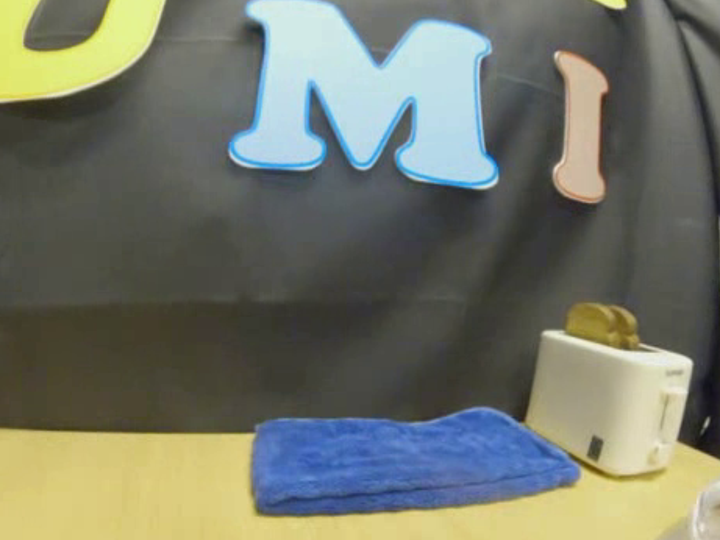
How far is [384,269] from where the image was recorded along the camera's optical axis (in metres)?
0.684

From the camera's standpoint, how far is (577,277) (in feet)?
2.582

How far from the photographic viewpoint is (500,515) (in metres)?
0.429

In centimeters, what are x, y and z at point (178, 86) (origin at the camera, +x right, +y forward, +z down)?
(-23.5, 61.6, -29.8)

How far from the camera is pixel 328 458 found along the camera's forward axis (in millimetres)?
496

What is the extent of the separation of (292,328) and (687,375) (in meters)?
0.528

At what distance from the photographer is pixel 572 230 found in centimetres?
79.0

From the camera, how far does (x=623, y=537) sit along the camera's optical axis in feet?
1.228

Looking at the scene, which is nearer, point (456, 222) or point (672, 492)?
point (672, 492)

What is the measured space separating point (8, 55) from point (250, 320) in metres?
0.561

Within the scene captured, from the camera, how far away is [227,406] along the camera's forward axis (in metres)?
0.609

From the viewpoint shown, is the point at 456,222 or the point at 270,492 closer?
the point at 270,492

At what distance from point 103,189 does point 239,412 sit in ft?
1.246

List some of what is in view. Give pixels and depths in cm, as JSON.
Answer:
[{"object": "white toaster", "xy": [611, 401], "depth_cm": 54.4}, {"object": "folded blue towel", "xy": [408, 459], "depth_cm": 50.3}]

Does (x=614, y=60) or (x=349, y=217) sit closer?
(x=349, y=217)

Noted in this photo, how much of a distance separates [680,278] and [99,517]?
1.056 meters

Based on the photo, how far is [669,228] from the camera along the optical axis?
87.0 centimetres

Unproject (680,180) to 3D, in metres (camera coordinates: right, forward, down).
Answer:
(0.666, 0.884, -0.251)
